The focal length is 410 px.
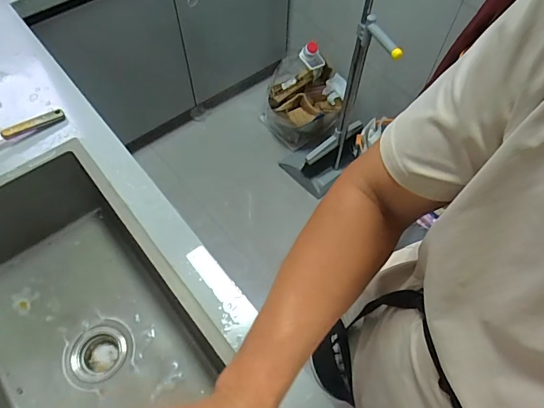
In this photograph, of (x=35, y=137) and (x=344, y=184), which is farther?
(x=35, y=137)

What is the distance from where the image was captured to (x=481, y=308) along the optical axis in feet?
1.04

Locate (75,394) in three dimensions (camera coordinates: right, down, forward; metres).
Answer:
(-0.386, 0.374, 0.797)

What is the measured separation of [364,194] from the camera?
38.4 centimetres

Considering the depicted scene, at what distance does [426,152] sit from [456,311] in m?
0.14

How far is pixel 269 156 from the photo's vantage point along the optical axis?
6.519 ft

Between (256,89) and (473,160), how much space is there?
1.88 m

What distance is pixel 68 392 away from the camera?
797mm

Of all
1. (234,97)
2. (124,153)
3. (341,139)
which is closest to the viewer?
(124,153)

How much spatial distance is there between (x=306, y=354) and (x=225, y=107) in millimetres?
1800

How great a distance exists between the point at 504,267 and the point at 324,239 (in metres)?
0.16

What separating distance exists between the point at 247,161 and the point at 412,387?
1.60 m

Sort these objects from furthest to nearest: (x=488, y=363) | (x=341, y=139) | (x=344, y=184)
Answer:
(x=341, y=139) → (x=344, y=184) → (x=488, y=363)

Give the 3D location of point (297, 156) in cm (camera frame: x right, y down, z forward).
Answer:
(12.0, -22.2, 191.3)

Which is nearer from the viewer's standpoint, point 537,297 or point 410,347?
point 537,297

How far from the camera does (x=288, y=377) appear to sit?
359mm

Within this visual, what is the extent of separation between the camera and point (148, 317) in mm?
882

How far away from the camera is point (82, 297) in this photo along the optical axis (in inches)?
35.00

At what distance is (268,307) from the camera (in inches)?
15.57

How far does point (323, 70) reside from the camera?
177.9cm

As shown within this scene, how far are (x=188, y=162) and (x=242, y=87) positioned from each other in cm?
53.0

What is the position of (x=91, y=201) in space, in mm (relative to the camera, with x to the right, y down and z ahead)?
(-439, -6, 984)

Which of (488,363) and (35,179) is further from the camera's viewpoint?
(35,179)
